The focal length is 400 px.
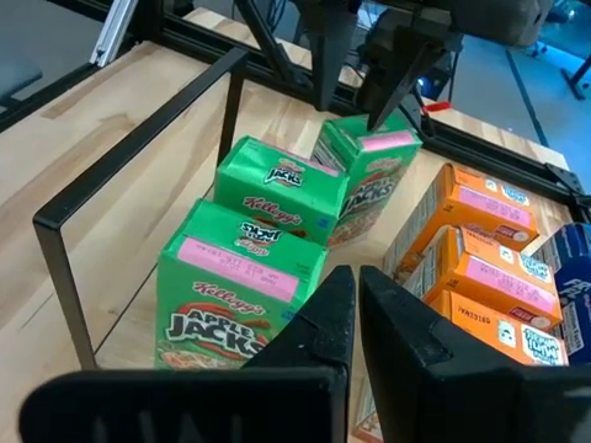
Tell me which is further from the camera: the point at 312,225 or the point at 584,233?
the point at 584,233

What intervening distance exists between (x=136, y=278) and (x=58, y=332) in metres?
0.068

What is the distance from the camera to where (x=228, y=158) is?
233mm

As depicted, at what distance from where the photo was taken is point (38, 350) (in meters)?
0.296

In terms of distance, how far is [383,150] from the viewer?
288 millimetres

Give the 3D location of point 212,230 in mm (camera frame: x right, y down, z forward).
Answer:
(-39, 4, 194)

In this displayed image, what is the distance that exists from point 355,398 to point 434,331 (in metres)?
0.239

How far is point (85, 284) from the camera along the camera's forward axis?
0.338 metres

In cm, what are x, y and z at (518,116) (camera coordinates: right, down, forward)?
(179.4, -84.5, 306.4)

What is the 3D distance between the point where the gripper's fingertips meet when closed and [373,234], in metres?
0.362

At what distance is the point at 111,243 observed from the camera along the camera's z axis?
0.369 m

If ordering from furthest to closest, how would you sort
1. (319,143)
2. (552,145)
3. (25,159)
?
1. (552,145)
2. (25,159)
3. (319,143)

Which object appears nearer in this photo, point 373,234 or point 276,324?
point 276,324

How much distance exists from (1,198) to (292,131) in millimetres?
339

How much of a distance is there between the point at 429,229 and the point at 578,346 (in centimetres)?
11.9

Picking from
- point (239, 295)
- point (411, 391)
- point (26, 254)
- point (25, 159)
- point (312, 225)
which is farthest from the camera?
point (25, 159)

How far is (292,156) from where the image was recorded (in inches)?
9.59

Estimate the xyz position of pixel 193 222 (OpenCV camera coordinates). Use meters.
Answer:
(-0.048, 0.000, 0.197)

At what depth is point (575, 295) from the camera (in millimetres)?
284

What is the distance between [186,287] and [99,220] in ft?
0.753

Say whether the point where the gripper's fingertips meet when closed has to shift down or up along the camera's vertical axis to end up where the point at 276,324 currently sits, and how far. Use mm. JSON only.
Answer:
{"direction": "down", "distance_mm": 31}

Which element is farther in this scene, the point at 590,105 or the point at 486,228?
the point at 590,105

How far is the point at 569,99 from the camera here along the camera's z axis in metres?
3.775

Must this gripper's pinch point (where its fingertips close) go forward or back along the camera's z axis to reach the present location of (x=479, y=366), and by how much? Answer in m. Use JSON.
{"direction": "back", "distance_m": 0.052}

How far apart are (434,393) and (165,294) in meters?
0.173

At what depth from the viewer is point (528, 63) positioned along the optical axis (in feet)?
13.626

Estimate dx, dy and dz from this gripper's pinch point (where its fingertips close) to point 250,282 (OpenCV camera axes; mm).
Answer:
(-39, 9, 74)
